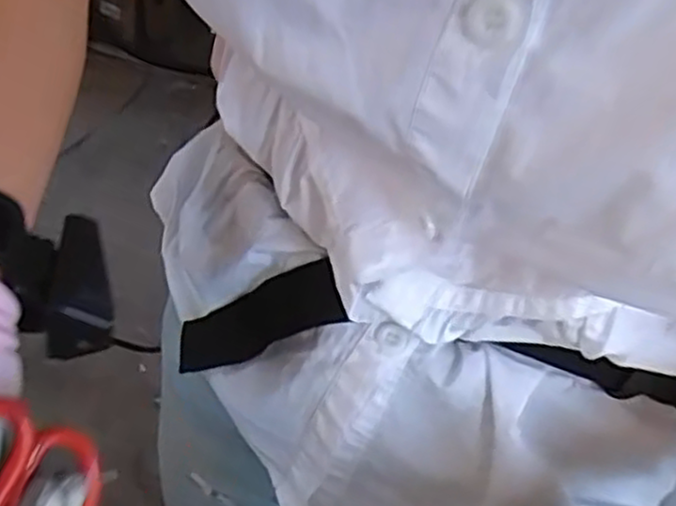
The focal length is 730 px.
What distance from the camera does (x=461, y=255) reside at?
28.7cm

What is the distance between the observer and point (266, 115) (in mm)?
335

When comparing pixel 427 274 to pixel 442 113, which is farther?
pixel 427 274

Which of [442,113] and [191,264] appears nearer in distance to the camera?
[442,113]

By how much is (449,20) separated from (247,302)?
19.4 cm

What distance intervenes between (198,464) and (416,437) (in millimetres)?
207

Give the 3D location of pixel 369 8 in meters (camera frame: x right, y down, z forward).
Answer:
(0.006, -0.064, 0.210)

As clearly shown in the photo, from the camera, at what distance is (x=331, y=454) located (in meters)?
0.33

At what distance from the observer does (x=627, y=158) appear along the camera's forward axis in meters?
0.20

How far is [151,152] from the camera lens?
0.70 meters

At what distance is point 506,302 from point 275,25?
12.7 centimetres

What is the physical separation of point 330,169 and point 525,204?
91mm

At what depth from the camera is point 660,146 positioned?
0.20 m

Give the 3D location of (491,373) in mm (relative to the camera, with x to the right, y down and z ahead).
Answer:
(58, 50, 310)

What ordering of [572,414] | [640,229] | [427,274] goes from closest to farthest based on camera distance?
1. [640,229]
2. [427,274]
3. [572,414]

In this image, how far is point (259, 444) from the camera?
372 millimetres

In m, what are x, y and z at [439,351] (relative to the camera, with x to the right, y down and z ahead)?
(0.040, 0.042, 0.318)

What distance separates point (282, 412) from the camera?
1.150 feet

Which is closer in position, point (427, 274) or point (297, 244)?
point (427, 274)

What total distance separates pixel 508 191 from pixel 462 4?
5.3 centimetres

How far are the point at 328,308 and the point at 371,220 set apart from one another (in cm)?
5.2

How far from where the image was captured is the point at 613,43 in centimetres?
19.2

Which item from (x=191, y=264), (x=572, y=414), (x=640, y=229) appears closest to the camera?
(x=640, y=229)
